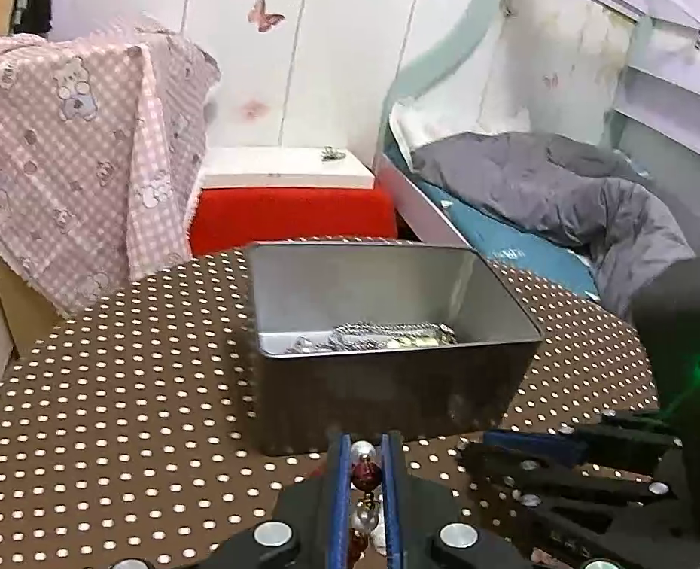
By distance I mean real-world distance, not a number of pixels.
(1) Estimate the distance that separates pixel (324, 424) and pixel (104, 255).
Solution: Close to 34.3 inches.
(2) Depth comparison between pixel (104, 255) and pixel (42, 387): which is farther?
Solution: Pixel (104, 255) sits farther back.
(3) How far into the scene is pixel (191, 375), counting from the camera?
Solution: Depth: 10.0 inches.
(4) How far does pixel (528, 488) lie from the point of view of this shot?
Solution: I'd estimate 6.9 inches.
